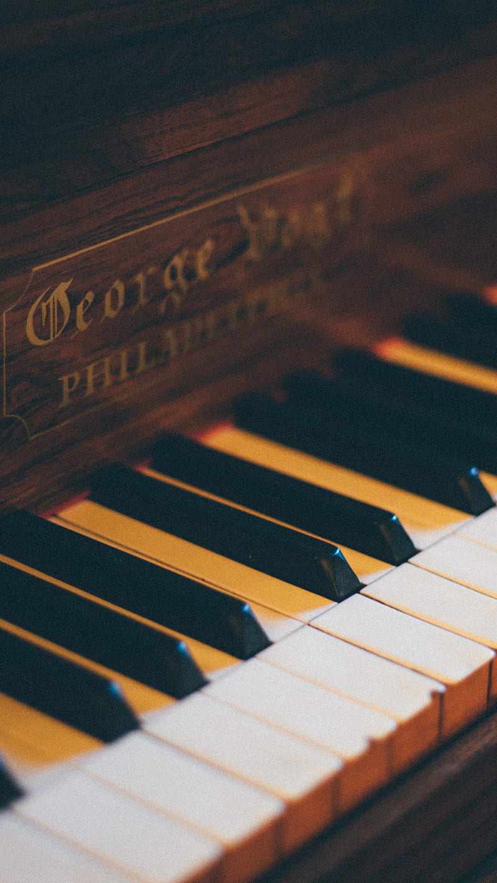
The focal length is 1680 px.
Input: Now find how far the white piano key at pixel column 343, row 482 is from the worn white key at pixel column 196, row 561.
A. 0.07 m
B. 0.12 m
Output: A
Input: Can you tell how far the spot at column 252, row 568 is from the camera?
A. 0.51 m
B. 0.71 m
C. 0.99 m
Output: A
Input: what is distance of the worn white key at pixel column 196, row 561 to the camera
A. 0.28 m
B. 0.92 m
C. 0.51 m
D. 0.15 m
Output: C
